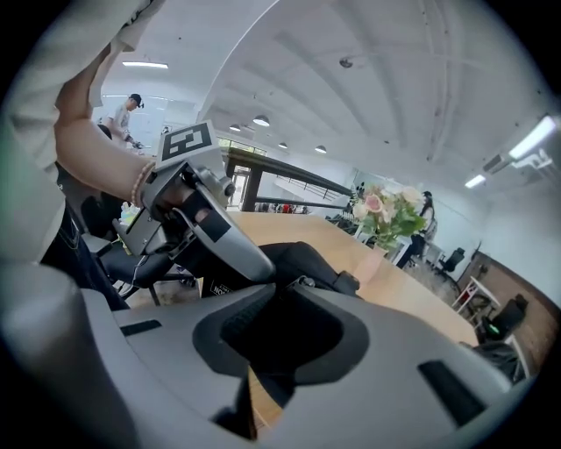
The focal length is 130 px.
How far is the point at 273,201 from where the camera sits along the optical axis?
0.87 metres

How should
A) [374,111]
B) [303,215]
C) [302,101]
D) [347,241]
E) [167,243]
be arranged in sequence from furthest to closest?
[302,101] > [374,111] > [303,215] > [347,241] > [167,243]

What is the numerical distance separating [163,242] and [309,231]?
0.58 metres

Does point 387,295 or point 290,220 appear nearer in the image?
point 387,295

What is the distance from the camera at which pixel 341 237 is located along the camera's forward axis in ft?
2.23

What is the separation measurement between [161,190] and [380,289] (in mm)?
559

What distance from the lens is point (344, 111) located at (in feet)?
10.62

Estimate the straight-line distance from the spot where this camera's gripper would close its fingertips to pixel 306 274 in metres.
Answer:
0.03

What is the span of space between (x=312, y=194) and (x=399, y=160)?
3839mm

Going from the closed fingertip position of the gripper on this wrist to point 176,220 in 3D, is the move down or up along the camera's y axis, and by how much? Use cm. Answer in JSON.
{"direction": "up", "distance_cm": 5.4}

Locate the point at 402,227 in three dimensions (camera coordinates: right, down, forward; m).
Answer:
(0.305, 0.015, 0.264)

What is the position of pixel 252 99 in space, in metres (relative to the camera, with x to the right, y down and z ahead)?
(-0.976, -4.150, 3.488)

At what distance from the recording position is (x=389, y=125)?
285.0cm

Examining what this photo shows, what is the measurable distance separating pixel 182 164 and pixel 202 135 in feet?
0.13

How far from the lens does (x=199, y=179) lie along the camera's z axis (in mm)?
112

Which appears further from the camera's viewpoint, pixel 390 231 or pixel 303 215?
pixel 303 215

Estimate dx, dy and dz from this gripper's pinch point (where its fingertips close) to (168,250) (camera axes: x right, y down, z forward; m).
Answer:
(-0.117, -0.022, 0.011)

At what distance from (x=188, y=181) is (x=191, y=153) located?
1.14 inches

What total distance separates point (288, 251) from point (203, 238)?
82 mm

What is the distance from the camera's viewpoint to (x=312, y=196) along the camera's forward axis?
19.425ft

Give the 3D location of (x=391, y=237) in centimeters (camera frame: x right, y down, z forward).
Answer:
(26.9, 3.8, 26.9)

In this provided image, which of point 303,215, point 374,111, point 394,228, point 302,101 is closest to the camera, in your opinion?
point 394,228

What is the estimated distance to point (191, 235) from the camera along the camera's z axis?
12.1cm

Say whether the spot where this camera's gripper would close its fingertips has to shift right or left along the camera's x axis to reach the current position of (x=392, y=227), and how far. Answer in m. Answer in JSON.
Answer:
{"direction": "right", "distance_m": 0.269}

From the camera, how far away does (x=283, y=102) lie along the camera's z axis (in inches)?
139.00

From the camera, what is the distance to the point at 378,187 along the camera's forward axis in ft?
0.89

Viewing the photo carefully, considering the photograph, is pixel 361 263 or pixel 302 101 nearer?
pixel 361 263
